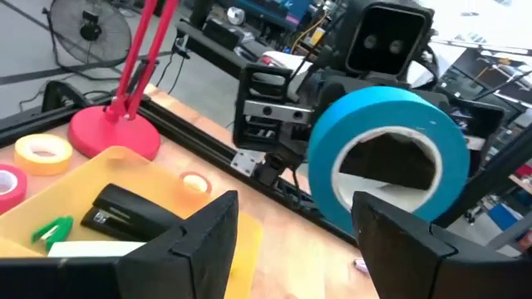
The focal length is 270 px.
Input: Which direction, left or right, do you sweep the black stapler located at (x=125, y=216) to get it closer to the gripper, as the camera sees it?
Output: right
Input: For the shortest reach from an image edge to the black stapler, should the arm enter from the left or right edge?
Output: left
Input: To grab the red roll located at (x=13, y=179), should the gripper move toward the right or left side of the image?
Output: left
